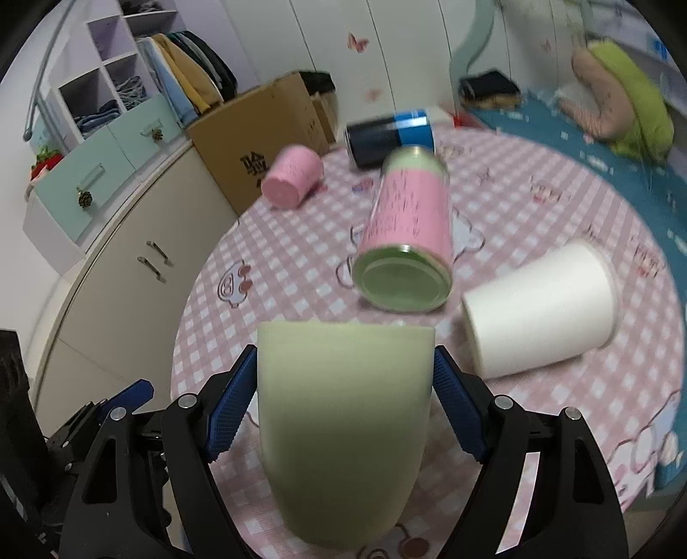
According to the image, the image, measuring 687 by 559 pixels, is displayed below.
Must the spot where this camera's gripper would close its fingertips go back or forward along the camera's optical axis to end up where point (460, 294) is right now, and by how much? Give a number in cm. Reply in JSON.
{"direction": "forward", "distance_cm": 5.9}

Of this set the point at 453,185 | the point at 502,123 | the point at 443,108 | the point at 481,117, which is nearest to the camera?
the point at 453,185

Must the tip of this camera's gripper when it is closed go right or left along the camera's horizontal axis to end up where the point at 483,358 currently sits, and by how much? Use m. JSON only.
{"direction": "right", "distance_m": 0.071}

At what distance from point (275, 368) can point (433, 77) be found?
170.4 centimetres

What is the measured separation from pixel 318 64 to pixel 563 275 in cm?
161.1

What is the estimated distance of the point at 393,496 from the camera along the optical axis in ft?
0.28

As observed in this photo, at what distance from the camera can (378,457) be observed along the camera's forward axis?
3.35 inches

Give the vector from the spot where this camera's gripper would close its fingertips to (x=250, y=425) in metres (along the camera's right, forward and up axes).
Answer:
(-0.071, 0.040, -0.072)

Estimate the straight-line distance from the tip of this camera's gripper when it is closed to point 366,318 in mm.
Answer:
75

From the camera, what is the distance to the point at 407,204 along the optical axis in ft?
0.55

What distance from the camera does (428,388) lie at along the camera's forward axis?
9.9 cm

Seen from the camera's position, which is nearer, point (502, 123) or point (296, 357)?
point (296, 357)

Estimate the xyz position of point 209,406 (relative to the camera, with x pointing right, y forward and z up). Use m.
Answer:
(-0.043, 0.070, -0.040)

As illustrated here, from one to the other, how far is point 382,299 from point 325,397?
0.364 ft

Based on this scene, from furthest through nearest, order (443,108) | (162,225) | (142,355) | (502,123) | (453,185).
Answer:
(443,108)
(502,123)
(162,225)
(142,355)
(453,185)

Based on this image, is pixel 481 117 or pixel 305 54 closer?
pixel 481 117

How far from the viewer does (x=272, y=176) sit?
0.30m

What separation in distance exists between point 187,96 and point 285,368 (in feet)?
4.18

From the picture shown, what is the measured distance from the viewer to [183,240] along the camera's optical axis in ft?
2.73

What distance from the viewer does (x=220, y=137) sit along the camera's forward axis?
0.83 meters

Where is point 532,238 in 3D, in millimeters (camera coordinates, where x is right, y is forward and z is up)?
(173, 195, 38)

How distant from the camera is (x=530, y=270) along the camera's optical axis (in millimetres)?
118

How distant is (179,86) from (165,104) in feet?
0.33

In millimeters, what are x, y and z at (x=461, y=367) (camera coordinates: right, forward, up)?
(77, 155, -57)

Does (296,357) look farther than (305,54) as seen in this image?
No

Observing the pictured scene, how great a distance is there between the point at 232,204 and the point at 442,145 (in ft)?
3.34

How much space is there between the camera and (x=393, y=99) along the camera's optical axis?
1.29 metres
